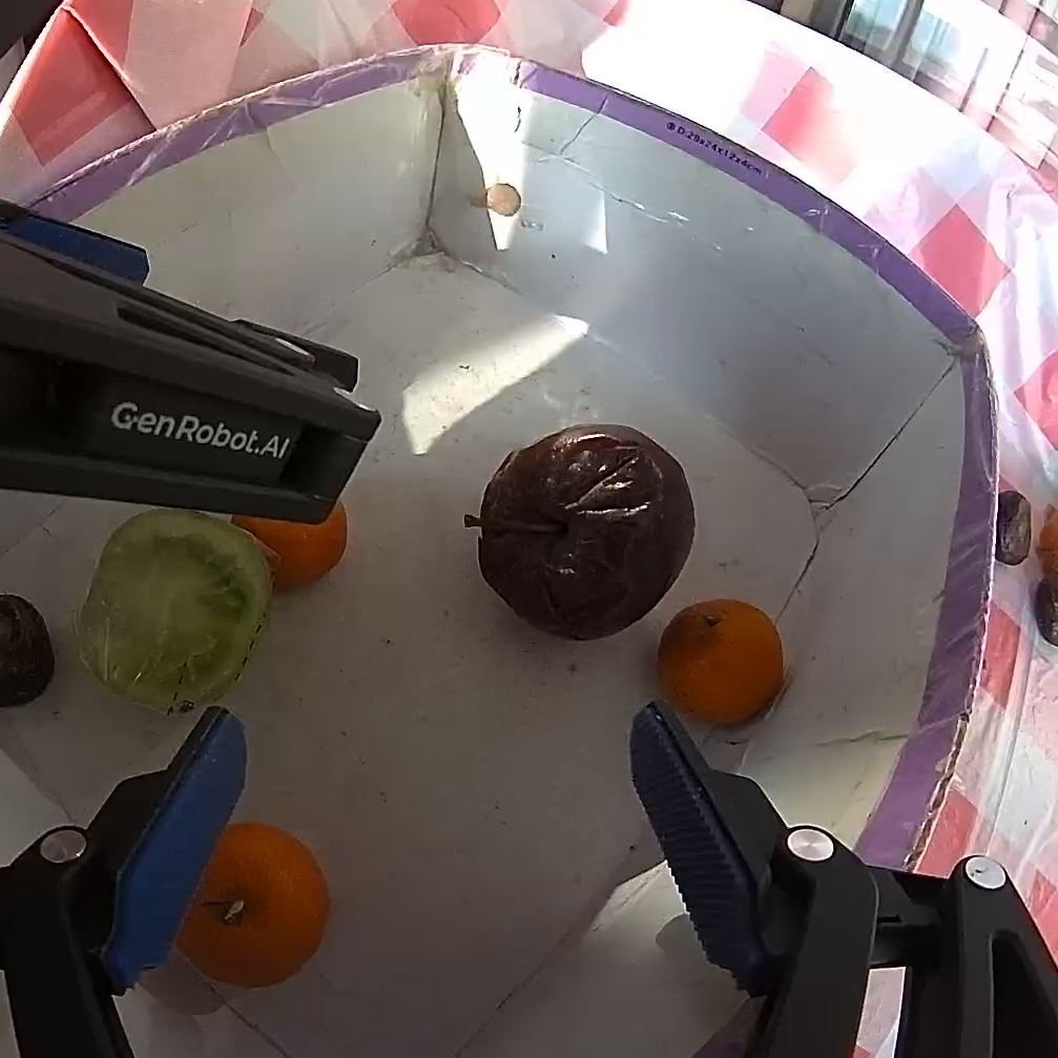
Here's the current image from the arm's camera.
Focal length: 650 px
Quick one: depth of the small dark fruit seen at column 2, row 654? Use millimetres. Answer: I'd estimate 172mm.
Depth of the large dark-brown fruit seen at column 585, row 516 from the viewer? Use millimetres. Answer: 171mm or so.
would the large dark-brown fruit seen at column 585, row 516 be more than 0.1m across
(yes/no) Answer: No.
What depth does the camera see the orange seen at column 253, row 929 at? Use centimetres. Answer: It's roughly 13.2cm from the lens.
